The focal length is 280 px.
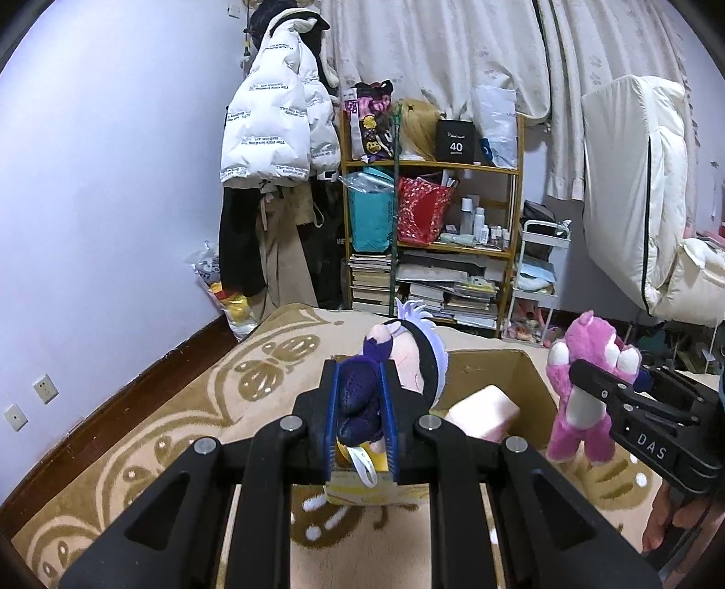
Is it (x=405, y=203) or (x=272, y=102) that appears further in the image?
(x=405, y=203)

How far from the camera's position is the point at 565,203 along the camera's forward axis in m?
1.019

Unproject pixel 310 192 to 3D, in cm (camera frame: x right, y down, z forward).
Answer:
(-21.6, -42.6, 112.2)

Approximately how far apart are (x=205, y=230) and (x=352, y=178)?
27.40 inches

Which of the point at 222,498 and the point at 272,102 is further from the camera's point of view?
the point at 272,102

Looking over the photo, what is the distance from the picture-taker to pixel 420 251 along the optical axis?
3.808 feet

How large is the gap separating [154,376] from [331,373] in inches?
49.21

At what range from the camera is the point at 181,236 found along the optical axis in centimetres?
101.5

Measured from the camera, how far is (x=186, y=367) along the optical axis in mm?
1092

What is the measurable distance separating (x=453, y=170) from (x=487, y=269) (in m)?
0.434

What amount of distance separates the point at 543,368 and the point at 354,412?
1.586ft

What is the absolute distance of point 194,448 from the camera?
0.192 feet

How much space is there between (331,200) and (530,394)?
1165mm

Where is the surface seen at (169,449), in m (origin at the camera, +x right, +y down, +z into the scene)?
(-0.282, 0.227, 0.295)

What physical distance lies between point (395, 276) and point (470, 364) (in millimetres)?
768

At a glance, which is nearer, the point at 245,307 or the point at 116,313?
the point at 116,313

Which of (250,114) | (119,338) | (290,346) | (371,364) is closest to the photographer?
(371,364)

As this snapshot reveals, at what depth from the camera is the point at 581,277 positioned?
112.1 centimetres

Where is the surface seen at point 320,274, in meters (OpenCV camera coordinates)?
(-0.190, -0.092, 1.261)

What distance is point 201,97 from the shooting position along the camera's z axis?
893 mm

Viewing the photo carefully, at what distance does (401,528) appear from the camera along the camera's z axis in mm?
225

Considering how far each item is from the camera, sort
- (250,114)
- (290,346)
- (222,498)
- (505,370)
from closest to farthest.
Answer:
(222,498), (505,370), (290,346), (250,114)

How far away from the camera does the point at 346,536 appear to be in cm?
21.8
